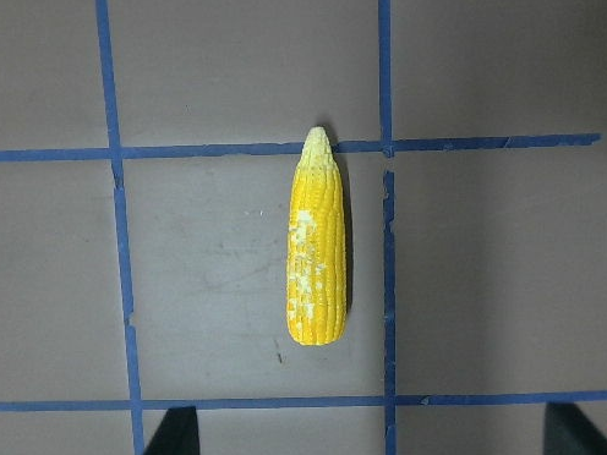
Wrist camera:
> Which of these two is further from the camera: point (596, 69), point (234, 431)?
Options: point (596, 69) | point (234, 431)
point (234, 431)
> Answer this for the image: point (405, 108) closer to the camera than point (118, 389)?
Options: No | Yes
Yes
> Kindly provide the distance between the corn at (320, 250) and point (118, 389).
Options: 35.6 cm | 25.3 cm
25.3 cm
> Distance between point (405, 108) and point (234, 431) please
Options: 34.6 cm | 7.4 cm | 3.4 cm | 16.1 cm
34.6 cm
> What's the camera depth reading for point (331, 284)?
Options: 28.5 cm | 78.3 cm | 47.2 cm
47.2 cm
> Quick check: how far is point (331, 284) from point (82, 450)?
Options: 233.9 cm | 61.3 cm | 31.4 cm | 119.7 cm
31.4 cm
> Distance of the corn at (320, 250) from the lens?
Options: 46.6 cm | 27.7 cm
46.6 cm
